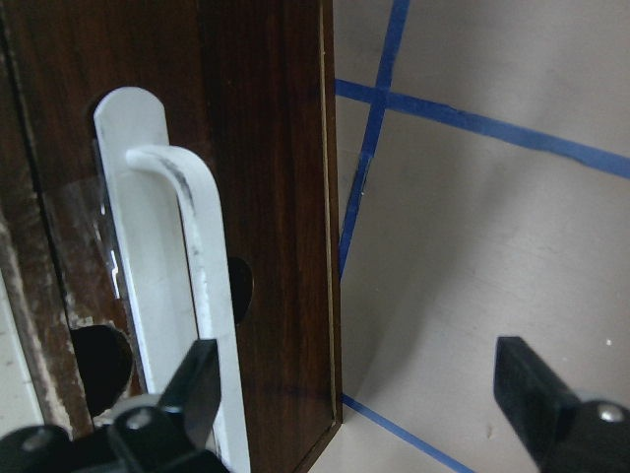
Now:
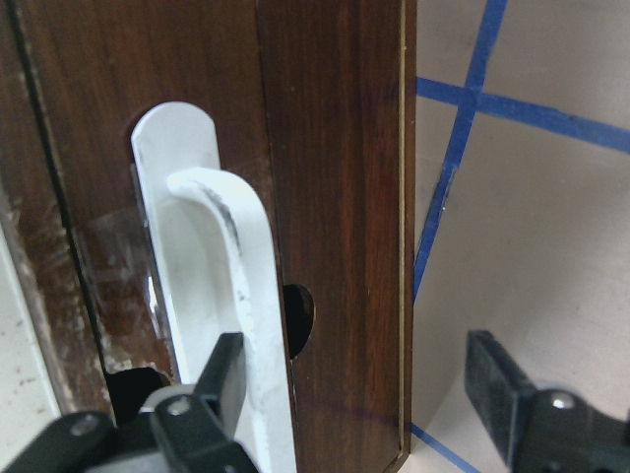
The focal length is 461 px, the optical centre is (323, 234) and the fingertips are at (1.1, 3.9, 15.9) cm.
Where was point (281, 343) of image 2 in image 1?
[229, 296]
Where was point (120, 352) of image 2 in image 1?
[83, 309]
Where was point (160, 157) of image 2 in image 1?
[119, 134]
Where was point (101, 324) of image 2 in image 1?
[66, 282]
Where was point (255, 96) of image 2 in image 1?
[198, 86]
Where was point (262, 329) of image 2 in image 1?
[213, 281]
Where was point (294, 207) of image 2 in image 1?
[233, 187]
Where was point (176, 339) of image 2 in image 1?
[132, 299]
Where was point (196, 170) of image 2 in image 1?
[150, 147]
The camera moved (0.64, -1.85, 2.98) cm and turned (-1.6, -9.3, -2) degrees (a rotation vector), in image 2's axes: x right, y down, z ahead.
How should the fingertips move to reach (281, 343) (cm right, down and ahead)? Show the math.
Same point in image 1: (229, 296)
Lens distortion: small
Corrected for the turn = (229, 296) rotated by (1.6, 9.3, 2) degrees = (303, 280)
Shift in y = 280 - 343 = -63 px
Pixels from centre = 280 - 234 = 46 px
Depth = (focal length * move down - pixels from centre * move ahead) / shift = (461 * (-1.85) - 46 * 2.98) / (-63) = (-852.85 - 137.08) / (-63) = -989.93 / (-63) = 15.7 cm
Right of the camera = (x - centre x) * depth / focal length = (281 - 323) * 15.7 / 461 = -1.4 cm
Down from the camera = (y - centre y) * depth / focal length = (343 - 234) * 15.7 / 461 = 3.7 cm
From the fingertips = (right, down, depth) - fingertips = (-1.4, 3.7, 15.7) - (1.1, 3.9, 15.9) = (-2.5, -0.2, -0.2) cm
Between the fingers? maybe
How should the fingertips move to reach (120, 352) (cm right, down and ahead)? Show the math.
Same point in image 1: (83, 309)
Lens distortion: small
Corrected for the turn = (83, 309) rotated by (1.6, 9.3, 2) degrees = (170, 285)
Shift in y = 285 - 352 = -67 px
Pixels from centre = 285 - 234 = 51 px
Depth = (focal length * move down - pixels from centre * move ahead) / shift = (461 * (-1.85) - 51 * 2.98) / (-67) = (-852.85 - 151.98) / (-67) = -1004.83 / (-67) = 15.0 cm
Right of the camera = (x - centre x) * depth / focal length = (120 - 323) * 15.0 / 461 = -6.6 cm
Down from the camera = (y - centre y) * depth / focal length = (352 - 234) * 15.0 / 461 = 3.8 cm
From the fingertips = (right, down, depth) - fingertips = (-6.6, 3.8, 15.0) - (1.1, 3.9, 15.9) = (-7.7, -0.1, -0.9) cm
Between the fingers? no
